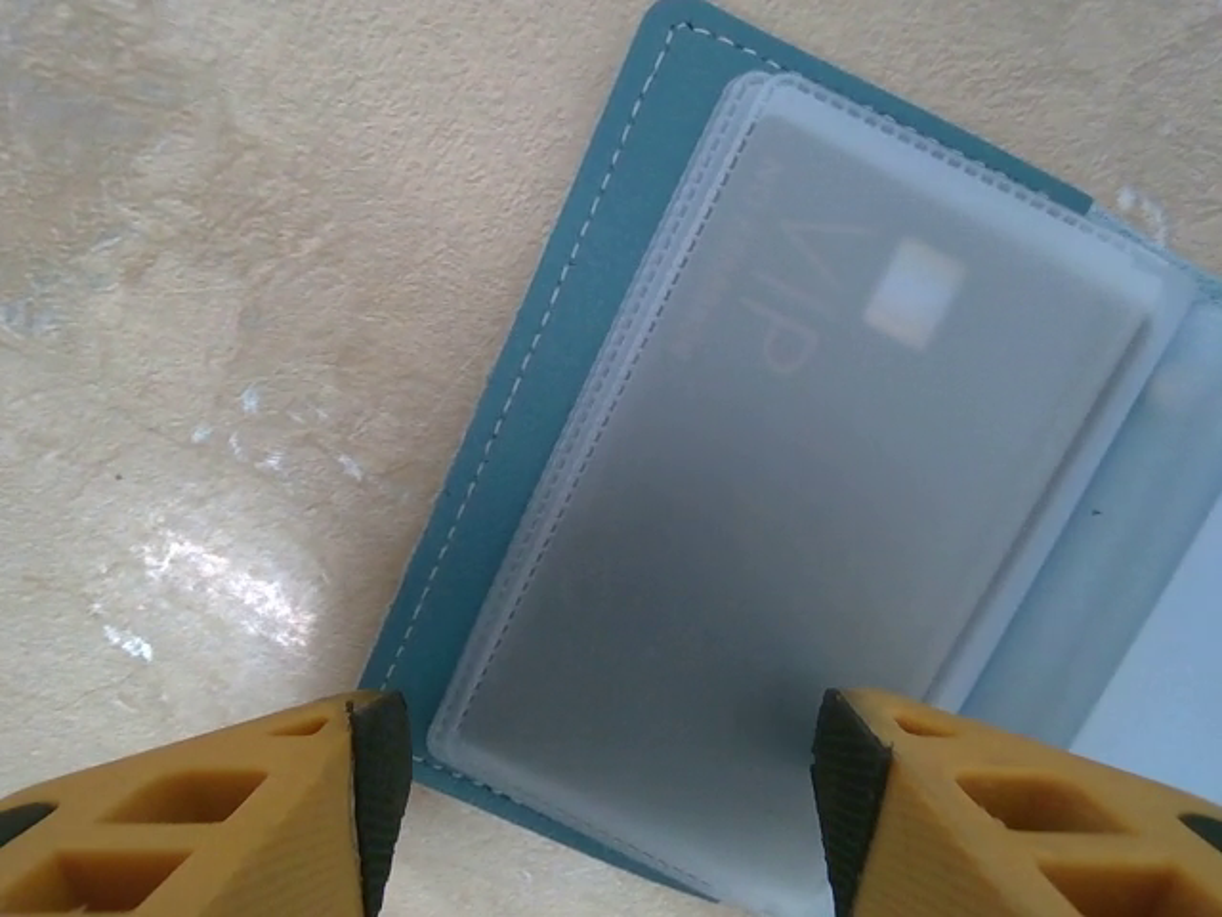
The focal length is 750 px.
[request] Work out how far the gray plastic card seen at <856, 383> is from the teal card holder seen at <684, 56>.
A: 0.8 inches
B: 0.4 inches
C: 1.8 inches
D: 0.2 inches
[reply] C: 1.8 inches
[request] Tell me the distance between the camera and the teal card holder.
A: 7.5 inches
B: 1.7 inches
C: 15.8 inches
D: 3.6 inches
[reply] D: 3.6 inches
